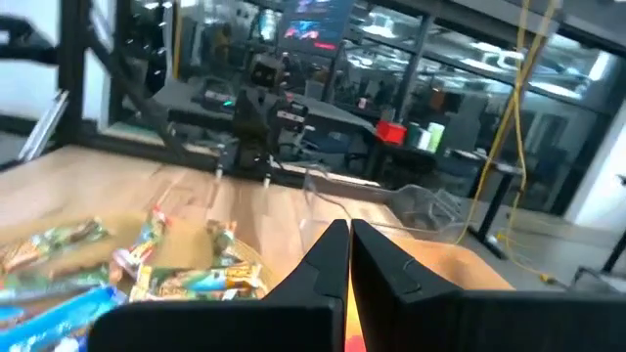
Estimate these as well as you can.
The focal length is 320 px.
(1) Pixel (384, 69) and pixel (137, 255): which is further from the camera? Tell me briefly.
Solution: Probably pixel (384, 69).
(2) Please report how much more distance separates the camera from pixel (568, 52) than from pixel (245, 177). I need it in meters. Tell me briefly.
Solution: Depth difference is 2.97 meters.
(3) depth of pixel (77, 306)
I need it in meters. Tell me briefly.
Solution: Pixel (77, 306) sits about 0.29 meters away.
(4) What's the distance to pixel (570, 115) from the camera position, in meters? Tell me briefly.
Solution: Roughly 3.94 meters from the viewpoint.
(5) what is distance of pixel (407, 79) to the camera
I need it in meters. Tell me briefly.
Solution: Estimated at 3.67 meters.
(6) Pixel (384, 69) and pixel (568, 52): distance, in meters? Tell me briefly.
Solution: I'd say 2.22 meters.
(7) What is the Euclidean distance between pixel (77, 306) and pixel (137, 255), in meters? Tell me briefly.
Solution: Just about 0.09 meters.
